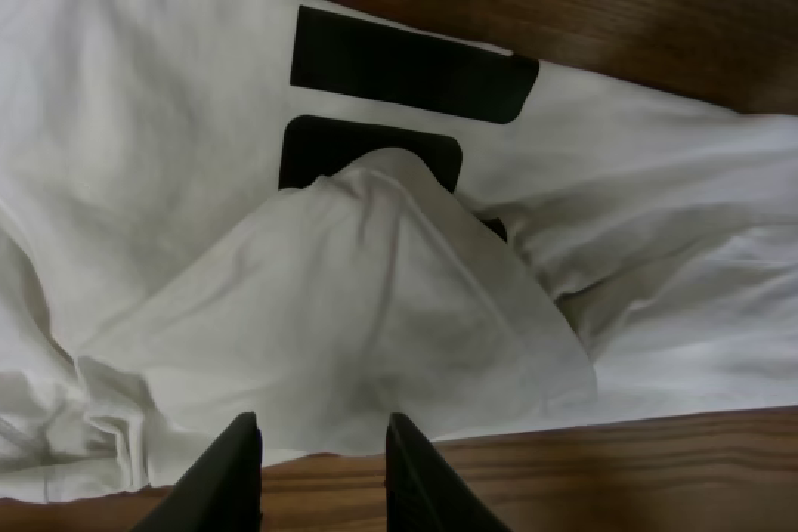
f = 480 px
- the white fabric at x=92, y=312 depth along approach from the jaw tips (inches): 2.6
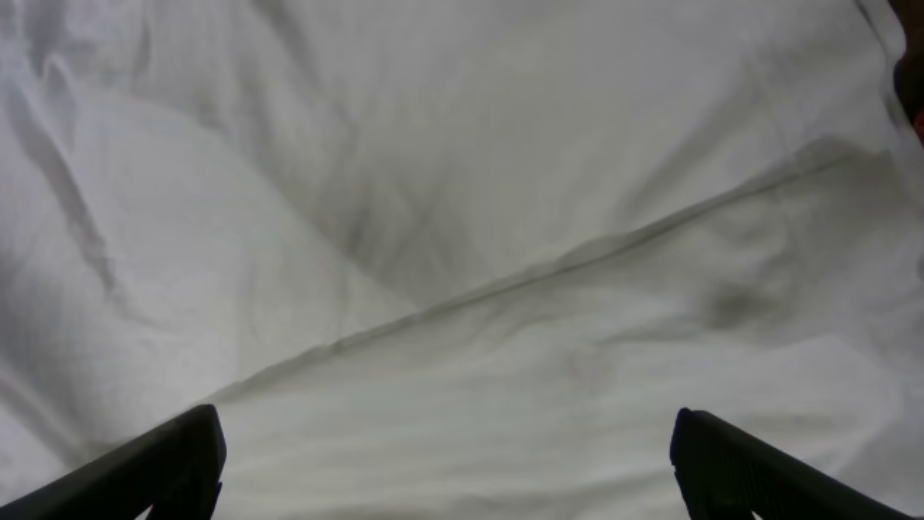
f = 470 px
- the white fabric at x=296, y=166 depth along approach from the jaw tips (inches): 5.1
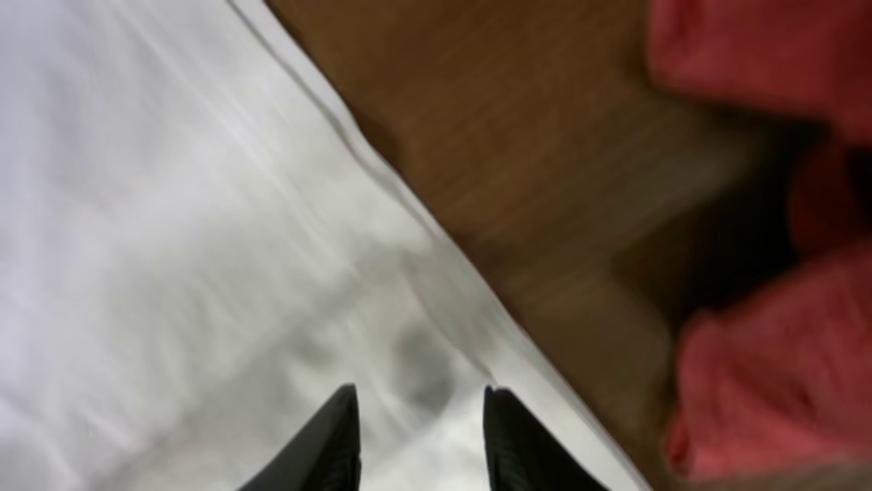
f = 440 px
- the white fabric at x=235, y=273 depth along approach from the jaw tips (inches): 1.8
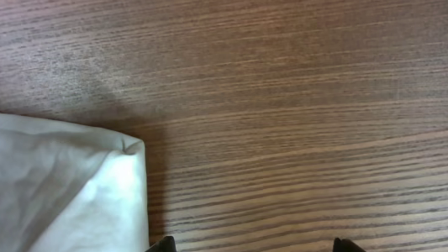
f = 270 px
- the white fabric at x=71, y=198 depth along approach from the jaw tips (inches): 3.1
